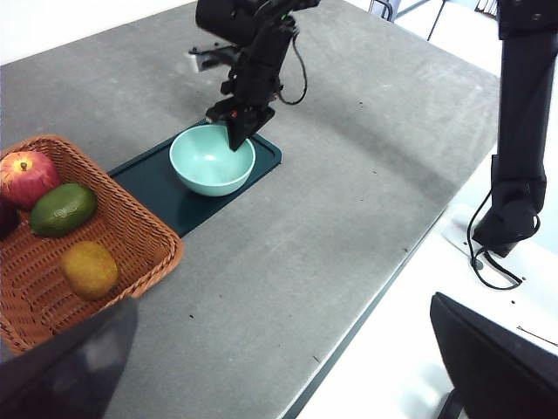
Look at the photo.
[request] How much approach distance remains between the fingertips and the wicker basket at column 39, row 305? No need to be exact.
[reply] ~29 cm
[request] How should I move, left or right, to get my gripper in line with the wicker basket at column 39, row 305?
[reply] left
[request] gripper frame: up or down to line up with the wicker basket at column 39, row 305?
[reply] down
